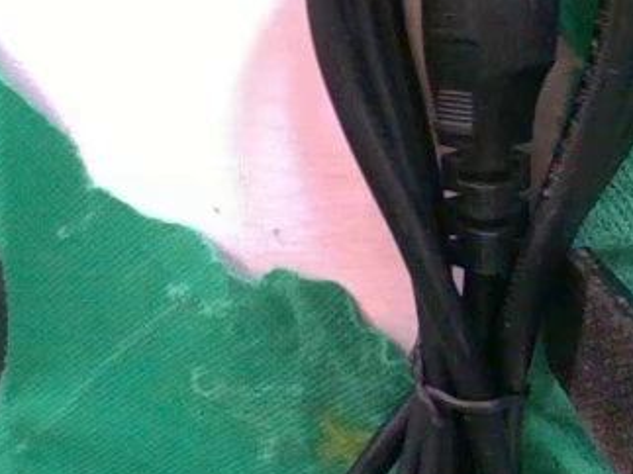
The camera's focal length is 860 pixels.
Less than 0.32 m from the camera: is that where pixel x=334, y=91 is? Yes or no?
yes
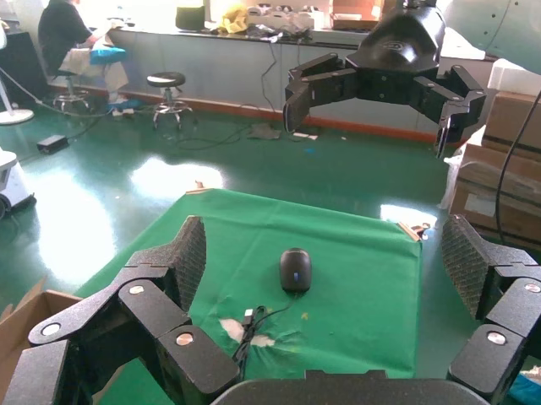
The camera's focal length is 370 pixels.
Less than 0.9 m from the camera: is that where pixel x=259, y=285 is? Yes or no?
yes
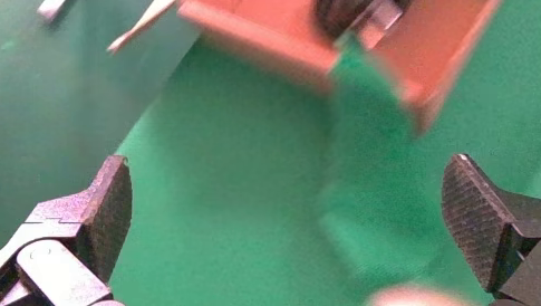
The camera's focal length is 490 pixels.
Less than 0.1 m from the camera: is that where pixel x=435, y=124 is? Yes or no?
no
